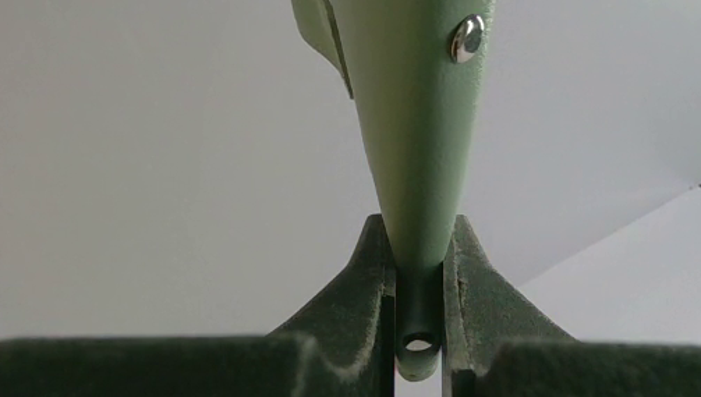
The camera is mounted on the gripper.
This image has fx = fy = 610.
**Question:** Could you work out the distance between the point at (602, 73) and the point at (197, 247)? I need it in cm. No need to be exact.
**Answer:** 54

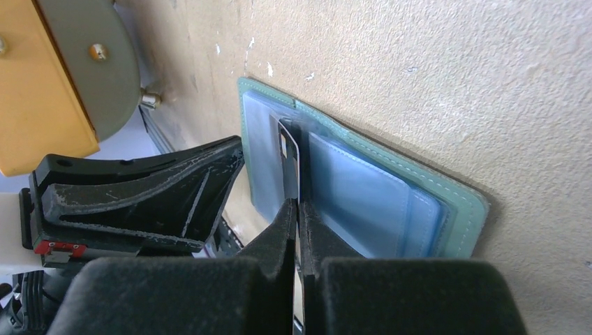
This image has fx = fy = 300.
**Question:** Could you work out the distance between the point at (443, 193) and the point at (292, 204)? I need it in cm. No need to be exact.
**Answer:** 6

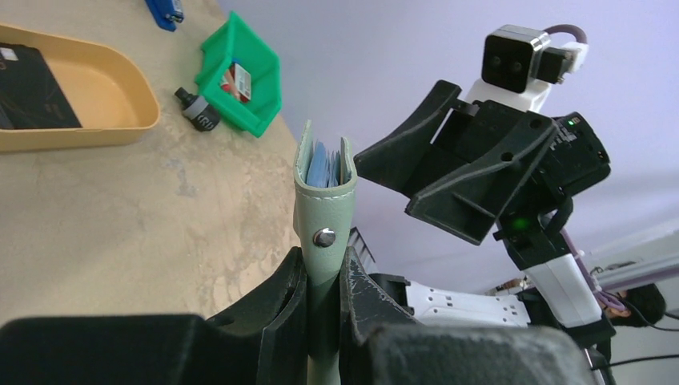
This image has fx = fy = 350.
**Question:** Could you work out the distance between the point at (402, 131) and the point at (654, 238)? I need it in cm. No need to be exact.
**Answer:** 78

